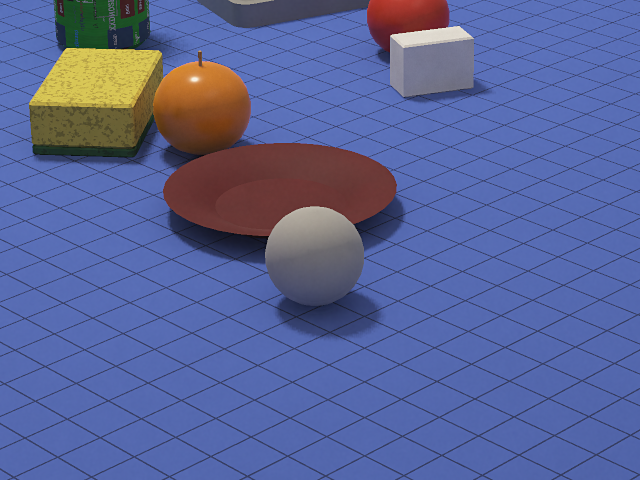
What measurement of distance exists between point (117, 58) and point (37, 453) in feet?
1.57

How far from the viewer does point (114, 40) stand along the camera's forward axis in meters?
1.61

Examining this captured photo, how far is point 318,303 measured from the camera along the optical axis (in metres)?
1.22

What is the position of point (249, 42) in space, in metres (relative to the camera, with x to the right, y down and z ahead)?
(-0.054, -0.151, 1.643)

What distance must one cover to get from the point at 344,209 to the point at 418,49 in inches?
8.48

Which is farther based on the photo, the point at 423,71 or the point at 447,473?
the point at 423,71

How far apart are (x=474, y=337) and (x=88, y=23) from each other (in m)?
0.53

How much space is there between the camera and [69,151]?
1.44 metres

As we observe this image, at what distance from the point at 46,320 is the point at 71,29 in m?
0.44

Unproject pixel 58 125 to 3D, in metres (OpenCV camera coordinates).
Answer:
(-0.175, -0.076, 1.433)

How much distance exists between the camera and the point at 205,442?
3.587ft

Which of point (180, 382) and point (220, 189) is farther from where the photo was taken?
point (220, 189)

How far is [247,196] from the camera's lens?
1.37 metres

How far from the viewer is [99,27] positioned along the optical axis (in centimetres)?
160.6

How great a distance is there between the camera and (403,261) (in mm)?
1284

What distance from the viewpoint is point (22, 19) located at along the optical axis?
5.579 ft

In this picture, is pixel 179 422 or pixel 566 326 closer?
pixel 179 422
